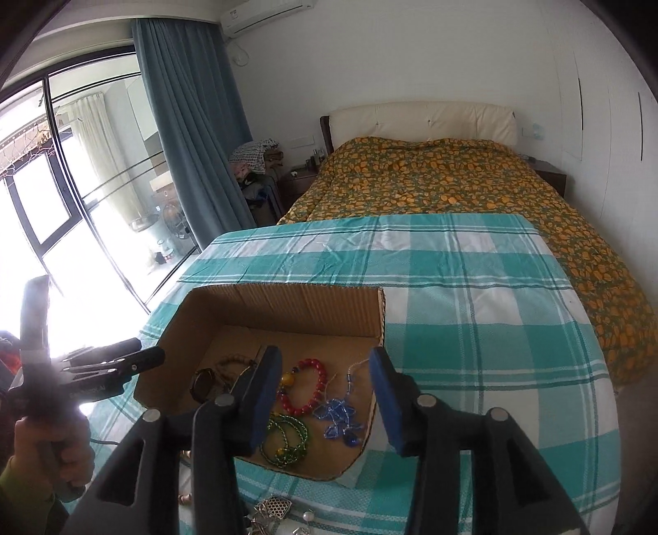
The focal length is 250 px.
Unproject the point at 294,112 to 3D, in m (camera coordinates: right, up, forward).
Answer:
(-0.278, 1.603, 1.954)

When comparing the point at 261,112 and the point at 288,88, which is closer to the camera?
the point at 288,88

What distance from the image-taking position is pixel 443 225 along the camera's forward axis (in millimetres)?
492

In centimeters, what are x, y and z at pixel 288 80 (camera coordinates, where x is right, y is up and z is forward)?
(-33.1, 185.3, 173.2)

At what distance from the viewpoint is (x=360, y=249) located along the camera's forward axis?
48.7 cm

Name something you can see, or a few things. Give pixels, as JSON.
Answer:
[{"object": "green cord bracelet", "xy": [288, 439]}, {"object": "red bead bracelet", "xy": [306, 387]}, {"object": "blue glass pendant", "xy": [339, 416]}]

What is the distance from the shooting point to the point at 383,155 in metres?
1.660

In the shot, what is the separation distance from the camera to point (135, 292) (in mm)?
1374

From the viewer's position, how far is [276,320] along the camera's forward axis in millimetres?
353

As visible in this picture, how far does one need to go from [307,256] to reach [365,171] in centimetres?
140.8

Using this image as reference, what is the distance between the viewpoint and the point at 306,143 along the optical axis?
2143 millimetres

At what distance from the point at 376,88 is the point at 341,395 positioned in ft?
7.435

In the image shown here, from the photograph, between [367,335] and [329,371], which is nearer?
[329,371]

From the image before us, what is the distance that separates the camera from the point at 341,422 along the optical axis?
0.776ft

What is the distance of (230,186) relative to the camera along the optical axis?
171.9cm

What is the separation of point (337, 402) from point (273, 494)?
130 millimetres

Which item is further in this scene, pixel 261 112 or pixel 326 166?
pixel 261 112

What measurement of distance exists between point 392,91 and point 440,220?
1.853m
